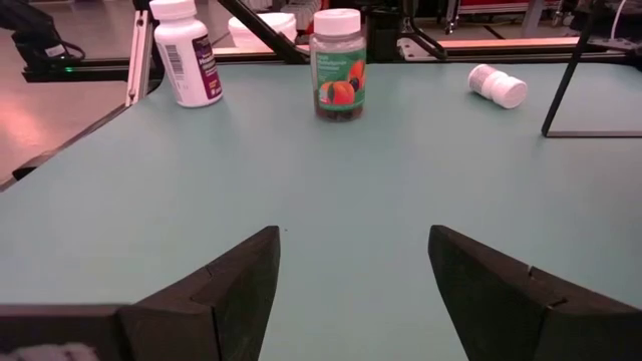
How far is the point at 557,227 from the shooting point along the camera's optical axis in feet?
0.78

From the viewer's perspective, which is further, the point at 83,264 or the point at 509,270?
the point at 83,264

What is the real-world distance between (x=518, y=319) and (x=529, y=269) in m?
0.01

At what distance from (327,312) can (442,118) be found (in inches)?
10.82

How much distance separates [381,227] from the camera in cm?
24.9

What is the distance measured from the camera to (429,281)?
0.21 m

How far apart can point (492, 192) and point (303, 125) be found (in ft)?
0.69

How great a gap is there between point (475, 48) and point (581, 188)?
0.35 meters

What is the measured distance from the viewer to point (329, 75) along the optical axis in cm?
34.7

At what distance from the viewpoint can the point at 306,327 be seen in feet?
0.62

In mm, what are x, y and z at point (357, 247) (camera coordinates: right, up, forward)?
(26, -46, 234)

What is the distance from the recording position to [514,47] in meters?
0.53

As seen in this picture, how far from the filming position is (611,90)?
41.2 centimetres

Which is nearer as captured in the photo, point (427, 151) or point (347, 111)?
point (427, 151)

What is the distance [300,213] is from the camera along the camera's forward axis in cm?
26.7

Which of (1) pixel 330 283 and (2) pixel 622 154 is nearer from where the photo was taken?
(1) pixel 330 283

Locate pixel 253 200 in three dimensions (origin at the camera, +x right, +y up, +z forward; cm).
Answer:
(-5.9, -1.4, 28.2)
